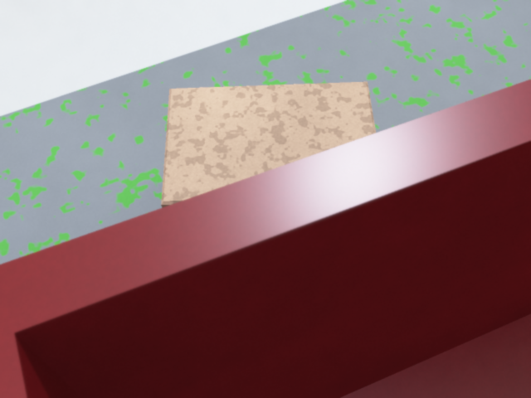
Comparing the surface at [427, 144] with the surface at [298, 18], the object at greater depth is the surface at [298, 18].
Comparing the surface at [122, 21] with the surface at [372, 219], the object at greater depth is the surface at [122, 21].
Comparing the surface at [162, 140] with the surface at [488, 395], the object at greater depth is the surface at [162, 140].
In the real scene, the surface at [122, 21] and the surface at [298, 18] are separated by 147.9 cm, point to point.
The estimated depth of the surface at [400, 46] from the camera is 27.0 cm.
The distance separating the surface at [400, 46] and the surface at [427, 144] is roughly 19.4 cm.
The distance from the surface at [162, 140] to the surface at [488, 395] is 15.1 cm.
